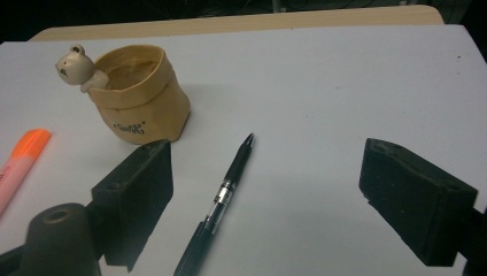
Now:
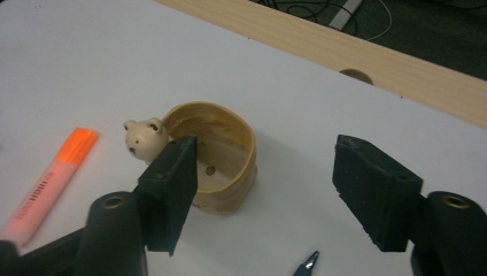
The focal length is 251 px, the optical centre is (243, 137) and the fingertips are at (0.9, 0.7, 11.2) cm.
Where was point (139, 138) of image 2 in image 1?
[67, 59]
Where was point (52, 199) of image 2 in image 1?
[12, 188]
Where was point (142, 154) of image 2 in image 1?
[73, 73]
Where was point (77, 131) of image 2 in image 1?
[30, 134]
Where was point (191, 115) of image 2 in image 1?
[116, 64]
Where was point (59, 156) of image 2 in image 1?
[15, 154]
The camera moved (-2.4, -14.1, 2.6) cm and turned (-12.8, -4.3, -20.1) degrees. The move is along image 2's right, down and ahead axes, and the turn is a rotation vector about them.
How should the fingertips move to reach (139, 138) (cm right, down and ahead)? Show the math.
Match in image 1: (67, 59)
Lens distortion: small
Without the rotation = (67, 59) rotated by (12.8, 4.3, 20.1) degrees = (123, -62)
Shift in y = -62 - 138 = -200 px
Pixels from centre = -62 - 137 = -199 px
Depth = (focal length * move down - pixels from centre * move ahead) / shift = (251 * (-14.1) - (-199) * 2.6) / (-200) = (-3539.1 - (-517.4)) / (-200) = -3021.7 / (-200) = 15.1 cm
Right of the camera = (x - centre x) * depth / focal length = (139 - 243) * 15.1 / 251 = -6.3 cm
Down from the camera = (y - centre y) * depth / focal length = (138 - 137) * 15.1 / 251 = 0.1 cm
From the fingertips = (right, down, depth) - fingertips = (-6.3, 0.1, 15.1) - (0.9, 0.7, 11.2) = (-7.2, -0.6, 3.9) cm
Would closing now pinch that exact spot? no
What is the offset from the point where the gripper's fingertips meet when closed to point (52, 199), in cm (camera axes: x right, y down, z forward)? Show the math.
Match in image 1: (12, 188)
Lens distortion: small
Without the rotation = (12, 188) rotated by (12.8, 4.3, 20.1) degrees = (48, 56)
Shift in y = 56 - 199 = -143 px
Pixels from centre = 56 - 137 = -81 px
Depth = (focal length * move down - pixels from centre * move ahead) / shift = (251 * (-14.1) - (-81) * 2.6) / (-143) = (-3539.1 - (-210.6)) / (-143) = -3328.5 / (-143) = 23.3 cm
Right of the camera ≈ -18.0 cm
Down from the camera ≈ 5.9 cm
From the fingertips = (right, down, depth) - fingertips = (-18.0, 5.9, 23.3) - (0.9, 0.7, 11.2) = (-18.9, 5.2, 12.1) cm
Would closing now pinch that exact spot? no
